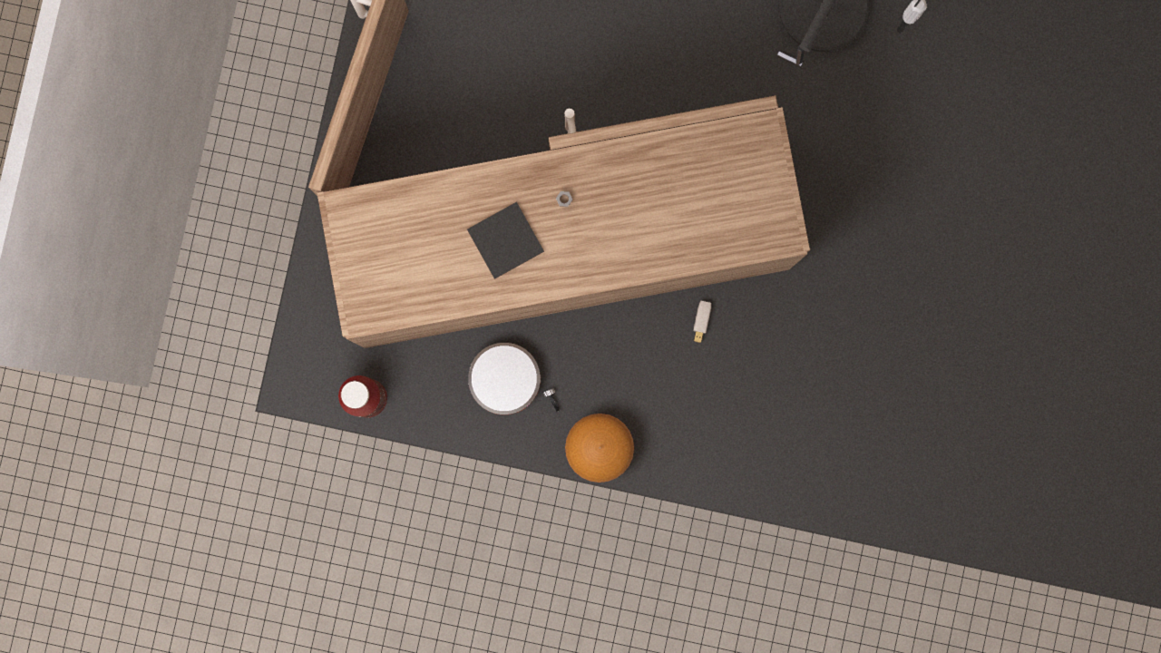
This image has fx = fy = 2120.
**What's the depth to the plug at (701, 320), in feet? Use a full sentence.**
In camera coordinates, the plug at (701, 320) has a depth of 8.3ft.

**Range to the screwdriver at (912, 14), in feet? Use a full sentence.**
Looking through the camera, the screwdriver at (912, 14) is about 7.8ft away.

**What's the depth of the tile at (505, 240) in this frame, in feet? Use a full sentence.**
The tile at (505, 240) appears at a camera distance of 7.7ft.

